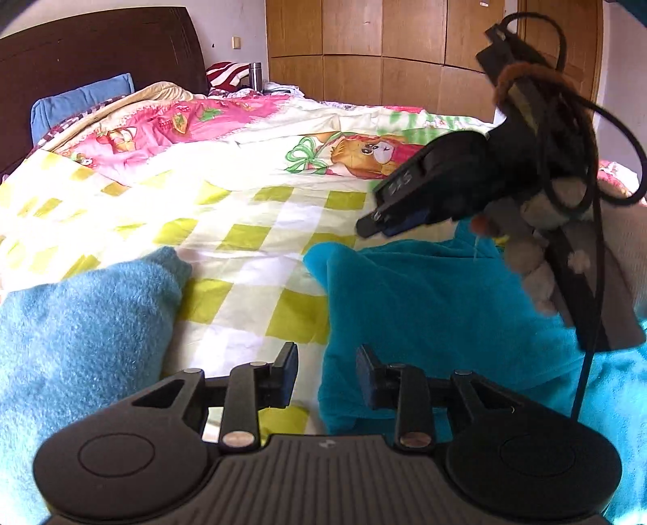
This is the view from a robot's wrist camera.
Looking at this photo, what's the depth of the teal fleece garment located at (x=425, y=307)? Report lengths in millimetres.
=> approx. 243 mm
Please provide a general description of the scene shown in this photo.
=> The photo shows a bedroom with a bed covered in a checked sheet and a crumpled, colourful cartoon-print quilt. Two blue fuzzy cloths lie at the near side of the bed, and wooden panels stand in the background. A black gripper is visible at the bottom, and a gloved hand holds another black device on the right.
From where the camera is, is the lighter blue fuzzy garment located at (x=81, y=331) the more distant one compared to the crumpled cartoon-print quilt located at (x=344, y=150)?
=> no
Could you figure out which of pixel (x=333, y=47) and pixel (x=349, y=145) is farther away?
=> pixel (x=333, y=47)
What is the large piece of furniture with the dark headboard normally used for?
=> Sleeping or resting
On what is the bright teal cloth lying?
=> The bright teal cloth is lying on the checked bedsheet.
What is the distance between the camera and the checked bedsheet located at (x=251, y=242)? Report lengths in millimetres.
=> approx. 352 mm
